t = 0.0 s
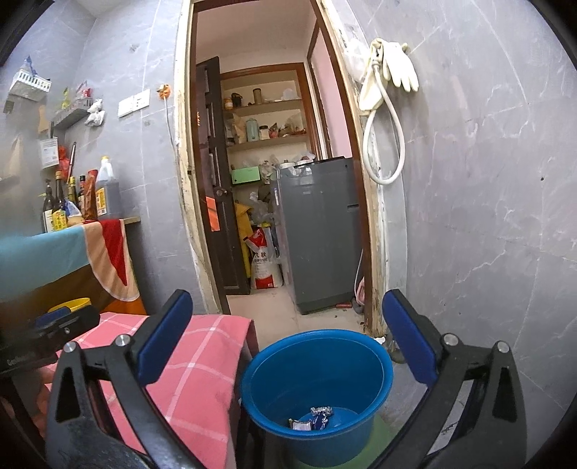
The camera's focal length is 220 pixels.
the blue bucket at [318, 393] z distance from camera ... 1.5 feet
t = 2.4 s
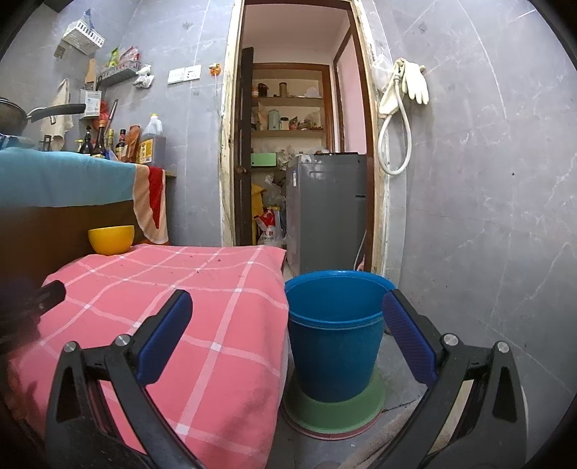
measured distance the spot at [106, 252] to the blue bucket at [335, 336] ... 1.7 feet
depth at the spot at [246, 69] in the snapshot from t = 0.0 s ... 5.8 feet
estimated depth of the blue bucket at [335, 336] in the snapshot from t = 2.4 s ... 1.1 feet
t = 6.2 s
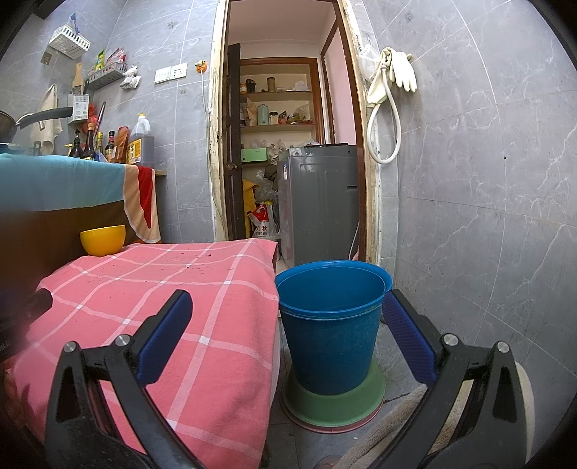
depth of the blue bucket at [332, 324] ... 1.1 feet
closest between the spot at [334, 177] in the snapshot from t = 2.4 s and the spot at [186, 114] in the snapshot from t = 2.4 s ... the spot at [186, 114] in the snapshot from t = 2.4 s
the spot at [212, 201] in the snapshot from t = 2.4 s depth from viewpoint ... 3.0 feet
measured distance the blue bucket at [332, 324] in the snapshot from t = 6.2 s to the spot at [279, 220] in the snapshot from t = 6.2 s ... 4.7 feet
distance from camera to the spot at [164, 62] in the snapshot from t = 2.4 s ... 2.5 feet
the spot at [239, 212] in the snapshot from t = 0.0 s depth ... 5.5 feet
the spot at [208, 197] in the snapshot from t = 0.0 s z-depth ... 5.1 feet
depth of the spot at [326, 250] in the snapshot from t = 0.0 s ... 3.9 feet
